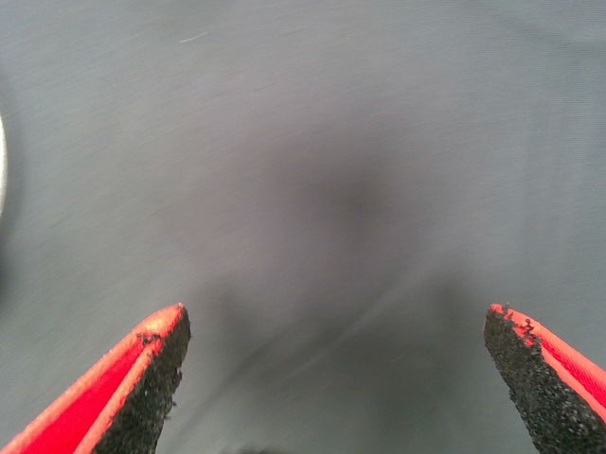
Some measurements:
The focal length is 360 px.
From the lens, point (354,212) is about 14.1 centimeters away.
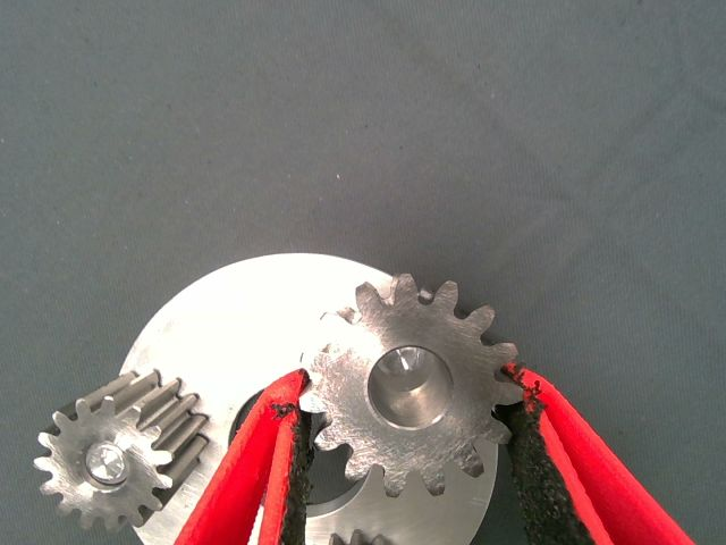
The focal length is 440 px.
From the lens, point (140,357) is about 15.0 centimeters away.
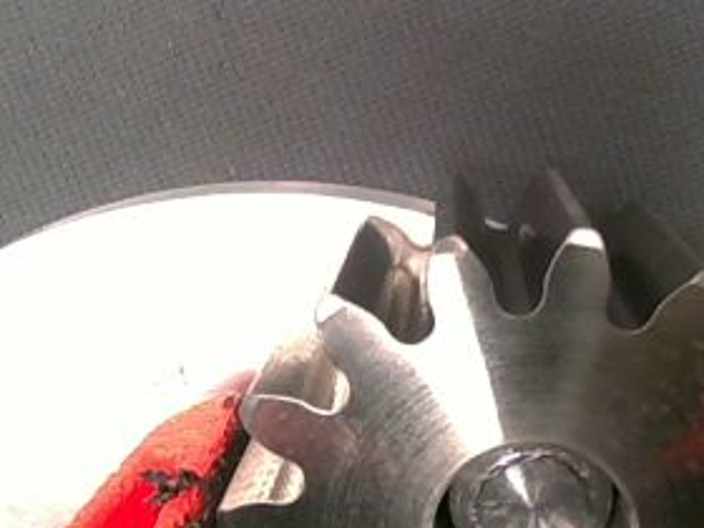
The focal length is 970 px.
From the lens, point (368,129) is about 11.0 centimeters away.
